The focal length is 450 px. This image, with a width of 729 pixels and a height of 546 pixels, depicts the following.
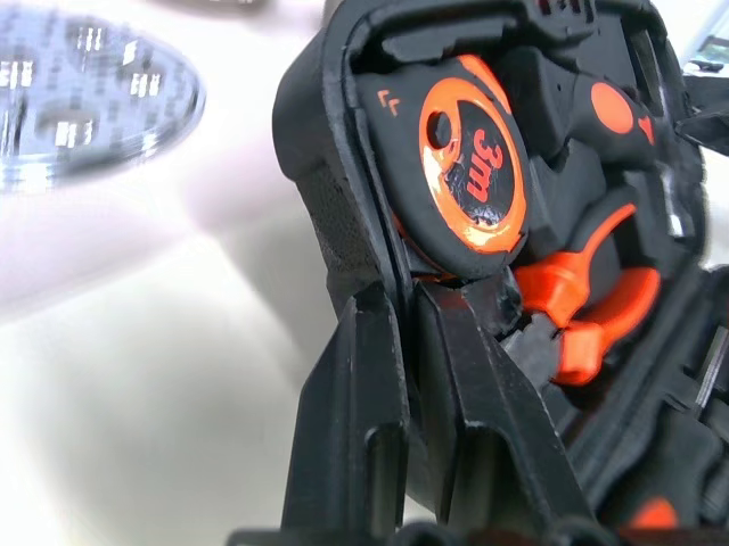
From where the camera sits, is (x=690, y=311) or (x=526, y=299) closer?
(x=526, y=299)

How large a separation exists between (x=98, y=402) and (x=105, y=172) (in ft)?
0.38

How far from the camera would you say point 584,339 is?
5.60 inches

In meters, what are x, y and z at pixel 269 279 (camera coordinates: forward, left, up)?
(0.182, 0.038, -0.002)

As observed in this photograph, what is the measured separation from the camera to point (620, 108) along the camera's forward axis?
171mm

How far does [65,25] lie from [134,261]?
20.4 centimetres

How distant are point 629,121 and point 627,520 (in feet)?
0.47

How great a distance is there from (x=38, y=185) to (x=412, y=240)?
7.02 inches

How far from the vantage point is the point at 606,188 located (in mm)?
176

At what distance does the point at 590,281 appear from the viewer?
0.17m

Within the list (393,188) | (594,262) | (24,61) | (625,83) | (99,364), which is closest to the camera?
(393,188)

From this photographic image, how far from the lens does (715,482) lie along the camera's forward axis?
14.6 centimetres

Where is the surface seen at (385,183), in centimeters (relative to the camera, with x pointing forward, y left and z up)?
(9.3, -0.5, 1.9)

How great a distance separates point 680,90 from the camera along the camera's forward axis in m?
0.22

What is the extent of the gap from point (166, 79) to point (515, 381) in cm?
27.8

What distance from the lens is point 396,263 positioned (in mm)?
93

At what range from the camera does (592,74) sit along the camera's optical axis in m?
0.17

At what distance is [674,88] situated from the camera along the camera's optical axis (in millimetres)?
219

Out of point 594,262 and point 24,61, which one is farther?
point 24,61

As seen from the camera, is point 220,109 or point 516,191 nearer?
point 516,191

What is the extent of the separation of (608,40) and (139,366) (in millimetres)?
226

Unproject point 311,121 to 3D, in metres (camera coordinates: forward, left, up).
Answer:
(0.091, 0.010, 0.031)

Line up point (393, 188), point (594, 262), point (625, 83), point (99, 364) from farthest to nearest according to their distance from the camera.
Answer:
point (625, 83)
point (594, 262)
point (99, 364)
point (393, 188)
